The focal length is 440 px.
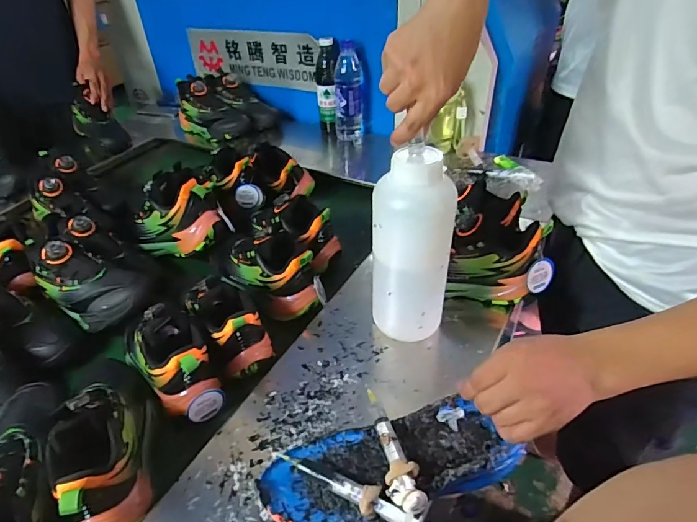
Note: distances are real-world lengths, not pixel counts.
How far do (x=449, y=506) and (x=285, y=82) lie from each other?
3.623 ft

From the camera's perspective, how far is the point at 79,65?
1.110 m

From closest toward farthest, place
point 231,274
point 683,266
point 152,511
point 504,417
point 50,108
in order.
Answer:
point 504,417
point 152,511
point 683,266
point 231,274
point 50,108

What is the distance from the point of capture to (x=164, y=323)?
1.757 feet

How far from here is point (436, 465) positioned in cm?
43.9

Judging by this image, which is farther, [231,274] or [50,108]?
[50,108]

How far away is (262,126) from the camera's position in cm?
115.2

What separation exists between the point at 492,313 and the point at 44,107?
1.201m

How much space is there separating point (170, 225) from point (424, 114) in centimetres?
47.9

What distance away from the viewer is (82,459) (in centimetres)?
40.6

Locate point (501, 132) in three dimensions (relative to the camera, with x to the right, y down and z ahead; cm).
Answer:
(34.8, -29.6, 105.8)

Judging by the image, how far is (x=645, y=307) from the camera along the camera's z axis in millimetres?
571

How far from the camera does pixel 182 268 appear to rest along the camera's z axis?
0.809 meters

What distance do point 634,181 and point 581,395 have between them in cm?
28.1

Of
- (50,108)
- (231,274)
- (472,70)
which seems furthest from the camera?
(50,108)

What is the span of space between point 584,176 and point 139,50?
134.1 centimetres

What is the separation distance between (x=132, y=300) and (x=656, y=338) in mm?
595

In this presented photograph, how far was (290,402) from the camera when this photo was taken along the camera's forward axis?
0.528 metres

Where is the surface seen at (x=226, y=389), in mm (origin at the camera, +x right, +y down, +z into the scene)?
(-160, 168, 564)

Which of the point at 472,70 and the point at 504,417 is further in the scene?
the point at 472,70

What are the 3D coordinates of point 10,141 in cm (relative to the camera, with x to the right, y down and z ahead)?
(-91.9, -32.4, 111.9)

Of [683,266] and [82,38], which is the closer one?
[683,266]

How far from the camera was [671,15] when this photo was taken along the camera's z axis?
1.526ft
